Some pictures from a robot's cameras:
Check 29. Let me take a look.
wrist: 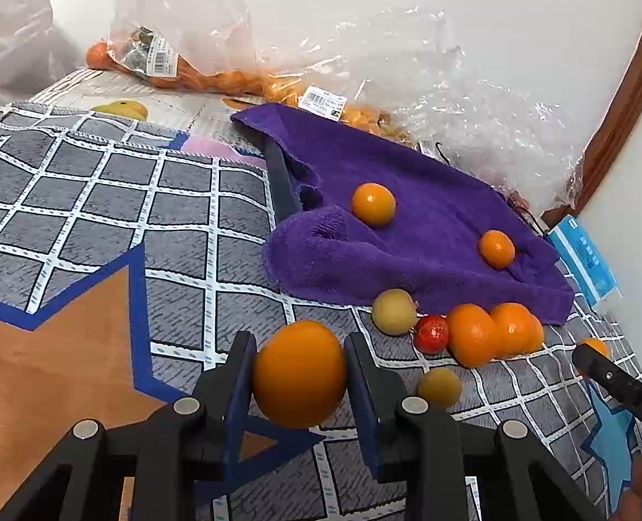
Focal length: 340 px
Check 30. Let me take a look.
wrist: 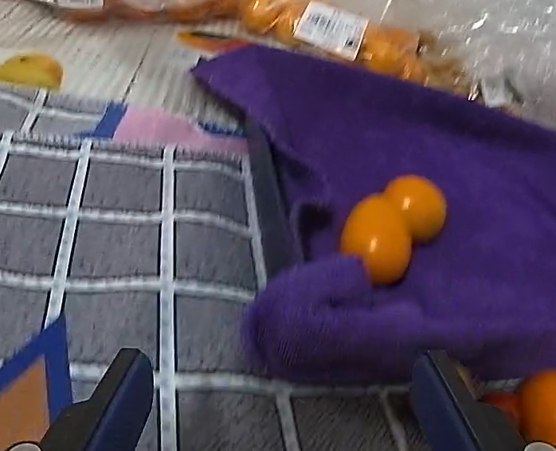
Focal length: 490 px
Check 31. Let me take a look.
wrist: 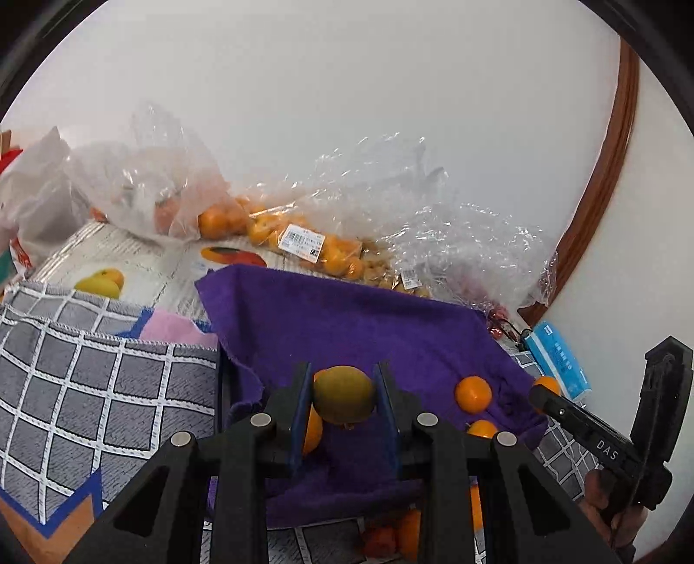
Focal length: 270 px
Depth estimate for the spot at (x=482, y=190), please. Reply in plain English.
In this image, the depth of the spot at (x=482, y=190) is roughly 431 mm.

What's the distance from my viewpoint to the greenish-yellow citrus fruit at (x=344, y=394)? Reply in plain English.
The camera sees the greenish-yellow citrus fruit at (x=344, y=394) at a depth of 103 mm.

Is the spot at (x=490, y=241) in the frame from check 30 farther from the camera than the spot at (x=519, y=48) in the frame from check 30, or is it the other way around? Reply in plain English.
Between the spot at (x=519, y=48) in the frame from check 30 and the spot at (x=490, y=241) in the frame from check 30, the one that lies farther from the camera is the spot at (x=519, y=48) in the frame from check 30.

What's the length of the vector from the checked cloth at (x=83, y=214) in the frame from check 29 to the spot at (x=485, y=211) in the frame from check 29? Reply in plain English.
The actual distance between the checked cloth at (x=83, y=214) in the frame from check 29 and the spot at (x=485, y=211) in the frame from check 29 is close to 439 mm.

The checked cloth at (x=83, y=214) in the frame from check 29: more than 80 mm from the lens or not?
Yes

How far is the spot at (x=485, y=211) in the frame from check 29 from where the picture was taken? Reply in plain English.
The z-distance from the camera to the spot at (x=485, y=211) in the frame from check 29 is 414 mm.

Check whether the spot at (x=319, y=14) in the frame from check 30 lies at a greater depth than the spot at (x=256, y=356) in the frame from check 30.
Yes

